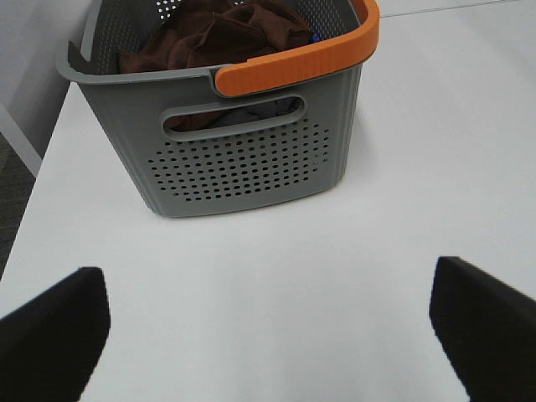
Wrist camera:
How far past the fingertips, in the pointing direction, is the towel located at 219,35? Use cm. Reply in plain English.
In the gripper's forward direction, the gap from the tips to the towel located at 219,35 measures 40.3 cm.
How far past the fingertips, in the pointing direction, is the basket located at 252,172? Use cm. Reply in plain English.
In the gripper's forward direction, the gap from the tips to the basket located at 252,172 measures 27.7 cm.
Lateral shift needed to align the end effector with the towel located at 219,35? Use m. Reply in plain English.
Lining my fingers up with the towel located at 219,35 takes a sideways move of 0.047 m to the left.
